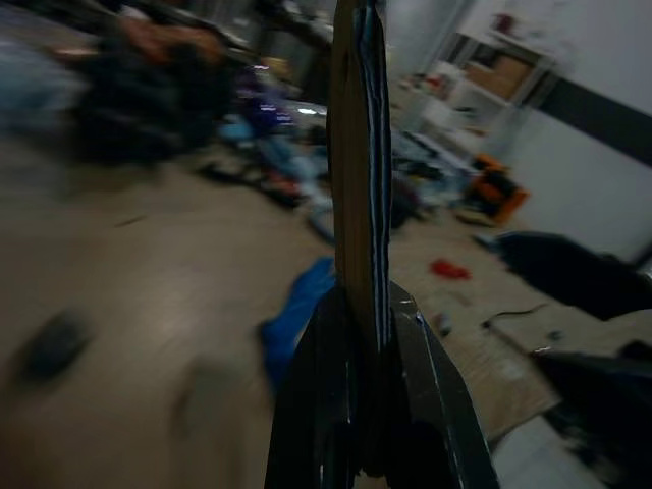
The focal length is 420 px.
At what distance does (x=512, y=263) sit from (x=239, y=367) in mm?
156

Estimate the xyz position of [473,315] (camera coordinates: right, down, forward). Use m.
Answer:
(0.150, 0.077, 0.433)

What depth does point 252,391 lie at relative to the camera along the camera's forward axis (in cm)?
22.3

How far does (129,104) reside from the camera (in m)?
0.336

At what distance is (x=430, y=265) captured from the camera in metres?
0.488

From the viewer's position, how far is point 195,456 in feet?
0.595

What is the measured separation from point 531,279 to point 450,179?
628 millimetres

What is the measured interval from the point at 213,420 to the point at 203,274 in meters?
0.108

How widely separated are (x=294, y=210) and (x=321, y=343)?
35.4cm

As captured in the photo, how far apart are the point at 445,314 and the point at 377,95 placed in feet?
1.196

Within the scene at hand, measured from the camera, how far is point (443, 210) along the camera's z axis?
28.39 inches

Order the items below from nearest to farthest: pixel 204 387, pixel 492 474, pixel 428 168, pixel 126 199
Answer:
pixel 492 474 → pixel 204 387 → pixel 126 199 → pixel 428 168

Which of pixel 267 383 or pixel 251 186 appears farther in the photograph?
pixel 251 186

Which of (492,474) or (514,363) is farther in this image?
(514,363)

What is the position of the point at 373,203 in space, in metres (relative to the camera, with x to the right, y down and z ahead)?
(0.008, -0.006, 0.072)

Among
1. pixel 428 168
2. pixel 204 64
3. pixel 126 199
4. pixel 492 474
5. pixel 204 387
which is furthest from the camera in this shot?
pixel 428 168

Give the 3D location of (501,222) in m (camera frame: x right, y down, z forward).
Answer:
(0.343, -0.036, 0.825)

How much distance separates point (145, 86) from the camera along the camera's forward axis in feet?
1.145

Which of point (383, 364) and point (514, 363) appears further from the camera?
point (514, 363)

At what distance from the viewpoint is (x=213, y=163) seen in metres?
0.428

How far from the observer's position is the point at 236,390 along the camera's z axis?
8.62 inches

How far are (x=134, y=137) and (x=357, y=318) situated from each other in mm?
306

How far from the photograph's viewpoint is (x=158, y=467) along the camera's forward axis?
6.75 inches
